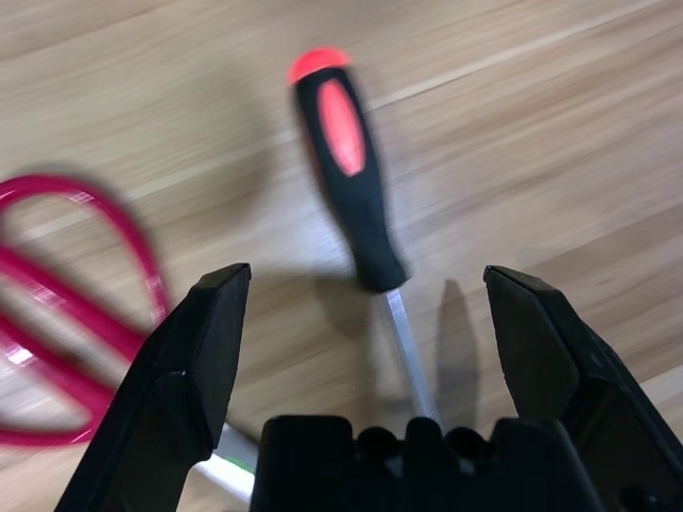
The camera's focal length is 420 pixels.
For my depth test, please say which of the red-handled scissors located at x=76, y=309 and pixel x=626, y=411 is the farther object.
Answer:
red-handled scissors located at x=76, y=309
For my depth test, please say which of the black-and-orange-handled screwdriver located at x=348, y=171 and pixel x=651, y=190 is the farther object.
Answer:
pixel x=651, y=190
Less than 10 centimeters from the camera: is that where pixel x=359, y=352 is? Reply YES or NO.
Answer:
NO
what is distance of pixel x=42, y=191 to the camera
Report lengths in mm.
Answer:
154
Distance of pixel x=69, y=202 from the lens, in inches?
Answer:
6.2
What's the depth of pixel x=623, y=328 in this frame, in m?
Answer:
0.156
